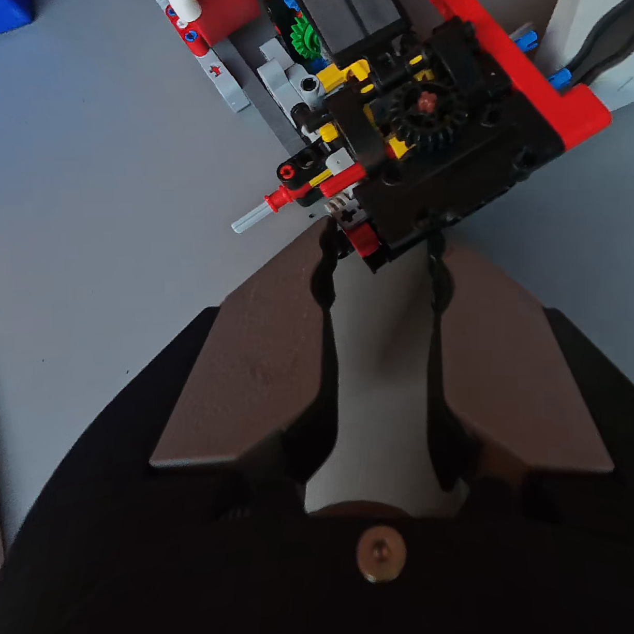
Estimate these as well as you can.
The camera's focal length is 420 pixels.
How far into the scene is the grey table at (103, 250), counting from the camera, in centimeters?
18.7 centimeters
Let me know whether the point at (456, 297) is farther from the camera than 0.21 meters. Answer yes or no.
no
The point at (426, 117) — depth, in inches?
4.0 inches
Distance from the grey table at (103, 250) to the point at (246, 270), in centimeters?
6.3 centimeters
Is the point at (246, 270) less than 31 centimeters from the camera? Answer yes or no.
yes
